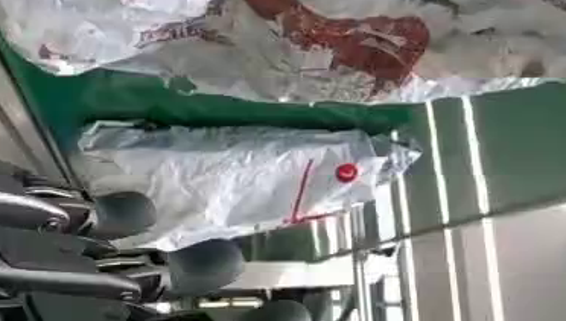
- Quick sanity check: the surface at (119, 139) more than 20 cm out from the camera? True or false?
- True.
- Tell me the distance from the camera to the surface at (548, 67). Measure in centimeters.
- 13.9 cm.
- which of the surface at (338, 204) and the surface at (365, 55) does the camera see from farther away
- The surface at (338, 204).
- Estimate how far from the lens the surface at (399, 140) is. Measure in centimeters.
- 32.3 cm.
- What's the distance between the surface at (365, 55) and the surface at (338, 204)? Measure in centimeters.
- 18.6 cm.
- Camera-to-surface at (92, 160) range? Measure in centimeters.
- 28.1 cm.
- Please compute the straight-line distance between the surface at (548, 67) and the surface at (262, 169). Measure in centimeters.
- 17.5 cm.
- camera to the surface at (262, 169) distance pls
Measure in centimeters.
- 30.1 cm.
